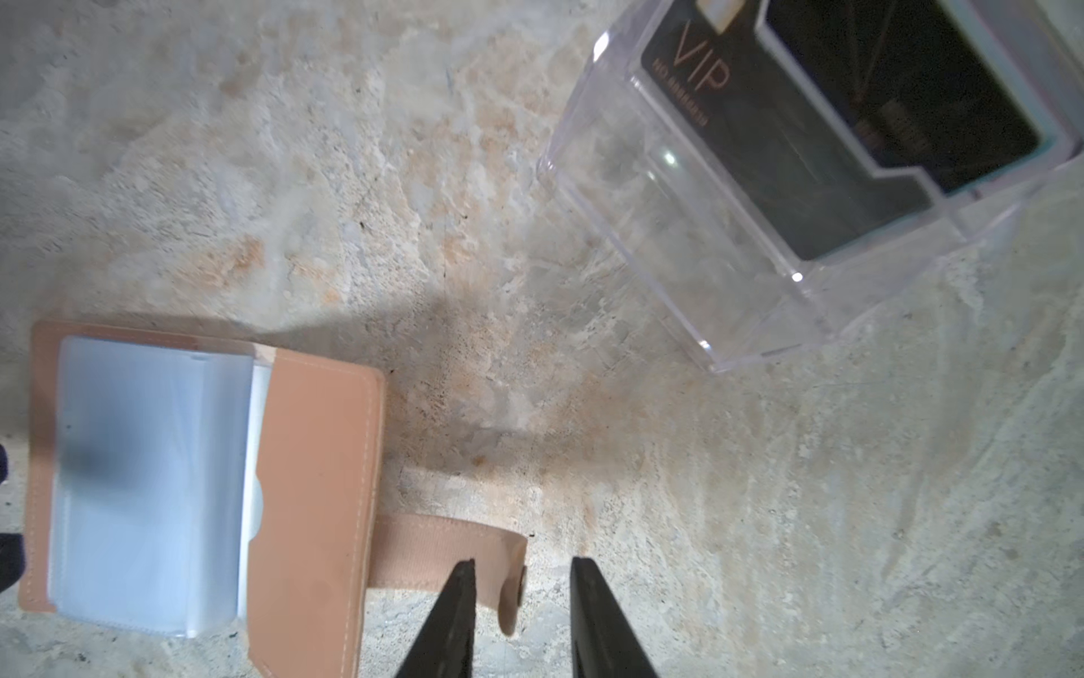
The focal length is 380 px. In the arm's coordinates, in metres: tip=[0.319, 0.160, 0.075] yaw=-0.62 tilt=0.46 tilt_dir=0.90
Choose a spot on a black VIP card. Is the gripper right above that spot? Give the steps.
Black VIP card: at (733, 117)
Going straight down, the gripper lands at: (524, 490)
Error right in the image: about 0.065 m
Error up in the image: about 0.123 m
Image right, in the arm's axes = (cos(yaw), sin(yaw)) = (cos(-0.62), sin(-0.62)) = (0.814, -0.581)
Image up, in the arm's axes = (-sin(yaw), cos(yaw)) = (0.581, 0.814)
Move = error right * image right + error up * image up = 0.065 * (0.814, -0.581) + 0.123 * (0.581, 0.814) = (0.124, 0.062) m
Target = tip + move = (0.319, 0.160) + (0.124, 0.062) = (0.443, 0.222) m
Distance to move = sqrt(0.124^2 + 0.062^2) = 0.139 m
Lined up (within 0.02 m)? 0.139 >= 0.02, so no
